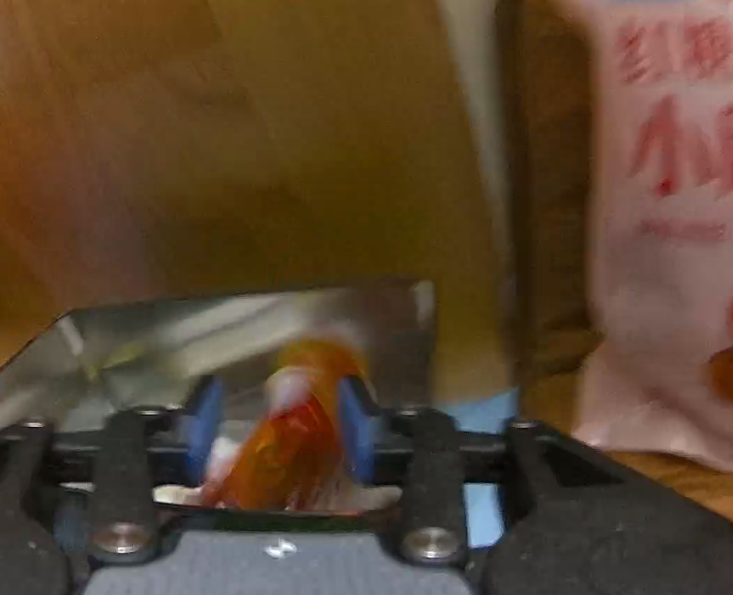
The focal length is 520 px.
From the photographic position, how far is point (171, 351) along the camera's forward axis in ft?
0.840

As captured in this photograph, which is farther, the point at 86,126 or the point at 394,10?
the point at 86,126

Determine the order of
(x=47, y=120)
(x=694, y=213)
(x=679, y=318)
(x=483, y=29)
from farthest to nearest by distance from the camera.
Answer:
(x=47, y=120)
(x=483, y=29)
(x=679, y=318)
(x=694, y=213)

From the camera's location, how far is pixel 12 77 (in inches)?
9.35

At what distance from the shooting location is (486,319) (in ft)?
0.983

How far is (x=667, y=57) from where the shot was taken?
0.150 meters

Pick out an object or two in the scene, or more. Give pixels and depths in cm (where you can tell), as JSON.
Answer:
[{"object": "orange snack packet", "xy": [290, 439]}, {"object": "large pink snack bag", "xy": [712, 164], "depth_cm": 15.5}]

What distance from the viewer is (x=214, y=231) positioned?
28.7cm

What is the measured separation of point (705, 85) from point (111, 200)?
308 millimetres

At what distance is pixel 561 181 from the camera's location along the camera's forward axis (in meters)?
0.234

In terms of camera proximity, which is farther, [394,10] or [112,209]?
[112,209]

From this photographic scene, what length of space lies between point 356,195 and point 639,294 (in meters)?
0.147

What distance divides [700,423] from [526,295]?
119 millimetres

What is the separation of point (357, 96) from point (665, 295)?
0.163 m

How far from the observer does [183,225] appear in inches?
11.32

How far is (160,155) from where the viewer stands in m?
0.262

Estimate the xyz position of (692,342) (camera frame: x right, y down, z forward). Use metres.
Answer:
(0.138, 0.021, 0.189)

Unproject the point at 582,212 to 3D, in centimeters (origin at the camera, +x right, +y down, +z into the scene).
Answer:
(10.2, -3.8, 23.0)
